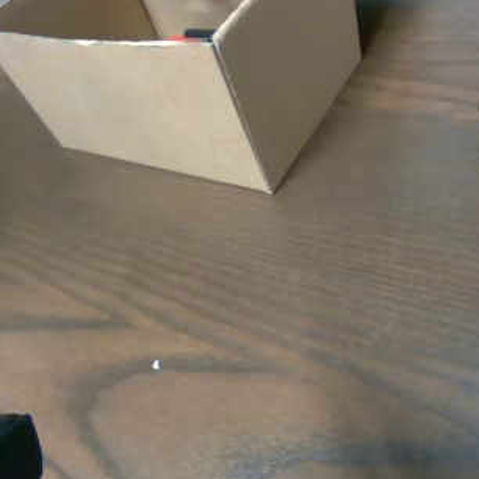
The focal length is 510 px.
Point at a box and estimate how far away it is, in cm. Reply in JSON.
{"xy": [204, 108], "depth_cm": 26.0}
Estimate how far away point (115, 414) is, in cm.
24.0
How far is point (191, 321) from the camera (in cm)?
26.0
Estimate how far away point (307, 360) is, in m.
0.230
